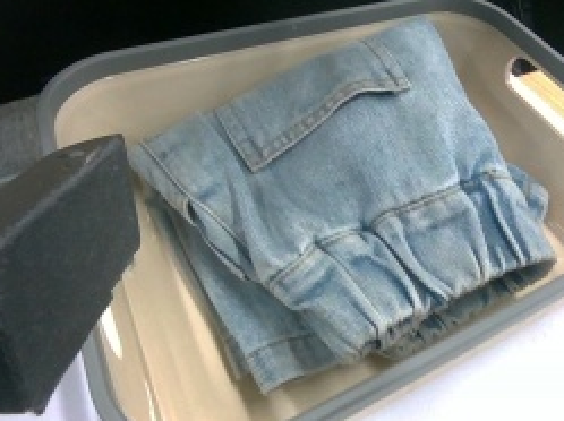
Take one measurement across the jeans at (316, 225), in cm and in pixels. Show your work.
Actual span: about 16.2 cm
Opposite edges: (201, 284), (492, 137)
Span in the image = sqrt((492 - 201)^2 + (284 - 137)^2) = 326 px
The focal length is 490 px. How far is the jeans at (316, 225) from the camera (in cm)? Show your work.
Depth = focal length * actual span / span in the image = 490 * 16.2 / 326 = 24.3 cm
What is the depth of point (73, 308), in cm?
7.3
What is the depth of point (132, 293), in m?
0.252
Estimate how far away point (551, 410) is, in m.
0.238
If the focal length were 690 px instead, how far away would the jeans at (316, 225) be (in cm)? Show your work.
Depth = focal length * actual span / span in the image = 690 * 16.2 / 326 = 34.3 cm
